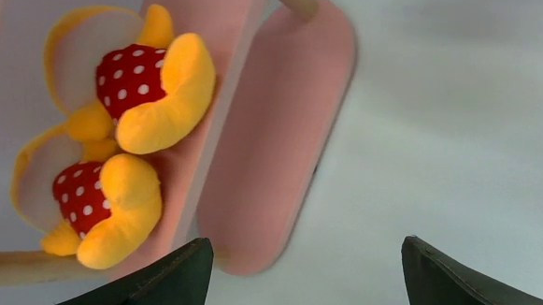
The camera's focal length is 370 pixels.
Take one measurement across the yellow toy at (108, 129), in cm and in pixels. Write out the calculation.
Real size ≈ 23.8 cm
Edge pixels: (67, 254), (149, 8)
Apparent size = √((149 - 67)² + (254 - 8)²) = 259 px
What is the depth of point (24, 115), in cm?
44.9
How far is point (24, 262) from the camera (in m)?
0.32
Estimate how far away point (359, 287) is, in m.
0.43
